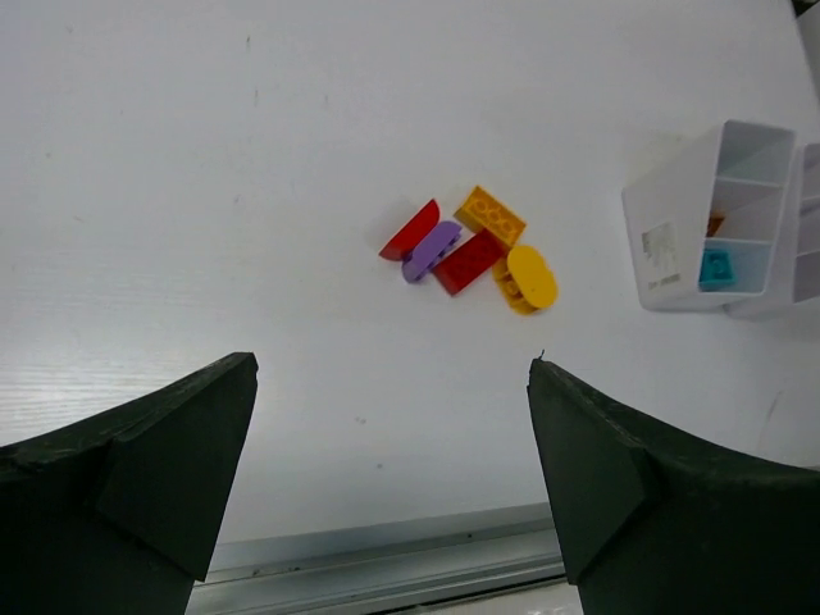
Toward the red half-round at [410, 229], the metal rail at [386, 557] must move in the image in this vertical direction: up.
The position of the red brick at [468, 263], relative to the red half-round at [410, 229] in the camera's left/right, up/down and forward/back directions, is 2.1 inches to the right, 1.0 inches down and 0.9 inches forward.
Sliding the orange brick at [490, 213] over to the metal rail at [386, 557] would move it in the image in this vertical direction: down.
